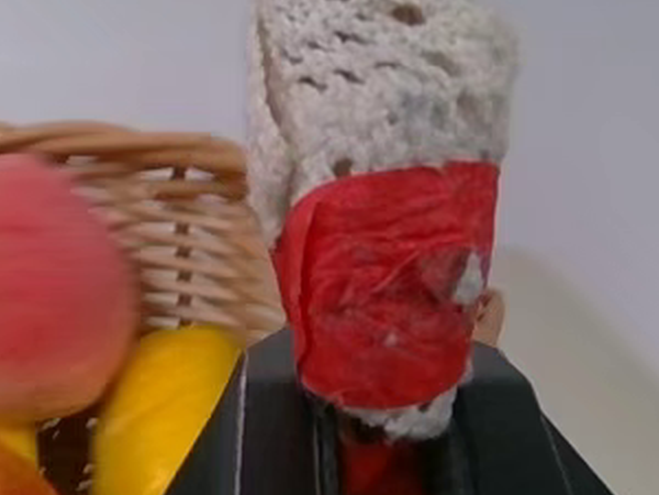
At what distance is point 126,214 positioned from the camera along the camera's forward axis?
238 mm

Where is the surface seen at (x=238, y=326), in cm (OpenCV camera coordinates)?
(-2.8, 2.4, 26.1)

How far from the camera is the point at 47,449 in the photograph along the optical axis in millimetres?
203

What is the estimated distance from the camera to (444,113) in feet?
0.214

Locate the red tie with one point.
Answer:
(385,280)

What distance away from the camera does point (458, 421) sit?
0.234 ft

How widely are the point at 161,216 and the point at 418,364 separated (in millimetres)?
186

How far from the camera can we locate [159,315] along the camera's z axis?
0.244m

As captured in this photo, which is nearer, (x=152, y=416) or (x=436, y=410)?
(x=436, y=410)

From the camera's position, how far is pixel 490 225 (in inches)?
2.66

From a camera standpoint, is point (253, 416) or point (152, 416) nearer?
point (253, 416)

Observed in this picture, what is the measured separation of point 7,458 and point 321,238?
0.403 ft

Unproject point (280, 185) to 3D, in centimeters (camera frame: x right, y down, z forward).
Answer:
(-0.4, -0.5, 6.8)

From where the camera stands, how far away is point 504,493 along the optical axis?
64mm

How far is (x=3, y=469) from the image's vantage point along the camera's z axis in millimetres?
156

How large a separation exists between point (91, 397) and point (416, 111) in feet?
0.533

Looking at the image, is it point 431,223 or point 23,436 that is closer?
point 431,223

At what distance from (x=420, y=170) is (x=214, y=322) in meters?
0.198
